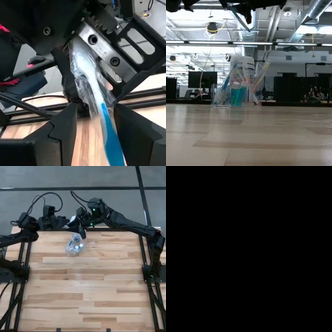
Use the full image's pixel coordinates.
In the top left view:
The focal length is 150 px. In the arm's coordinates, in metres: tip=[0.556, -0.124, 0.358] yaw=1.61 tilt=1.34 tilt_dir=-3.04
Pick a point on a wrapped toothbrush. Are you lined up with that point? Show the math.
Wrapped toothbrush: pixel (93, 98)
Spot straight below the gripper: (96, 108)
Offset right in the image ≈ 0.000 m
Offset up in the image ≈ 0.000 m
Image right, in the arm's axes = (cos(yaw), sin(yaw)) = (cos(1.61), sin(1.61)) = (-0.039, 0.999)
Image up, in the arm's axes = (-sin(yaw), cos(yaw)) = (-0.999, -0.039)
Move = offset right × image right + offset up × image up = 0.000 × (-0.039, 0.999) + 0.000 × (-0.999, -0.039) = (0.000, 0.000) m
Goal = tip + move = (0.556, -0.124) + (0.000, 0.000) = (0.556, -0.124) m
Distance to move = √(0.000² + 0.000²) = 0.000 m
Lined up (within 0.02 m)? 0.000 < 0.02, so yes
